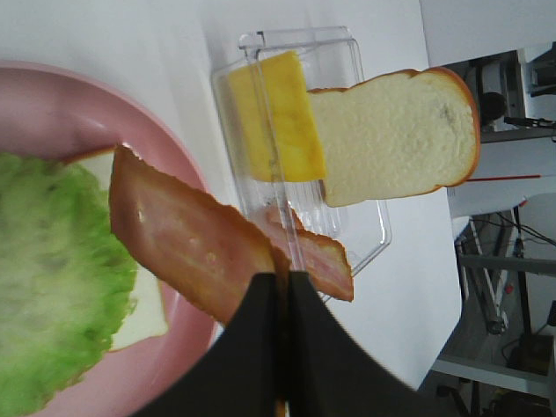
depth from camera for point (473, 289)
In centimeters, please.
~343.7 cm

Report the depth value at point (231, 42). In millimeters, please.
~325 mm

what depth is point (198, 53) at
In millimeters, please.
~301 mm

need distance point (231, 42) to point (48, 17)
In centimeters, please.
~13.3 cm

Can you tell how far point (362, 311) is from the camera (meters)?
~0.469 m

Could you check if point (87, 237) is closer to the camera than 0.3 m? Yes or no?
yes

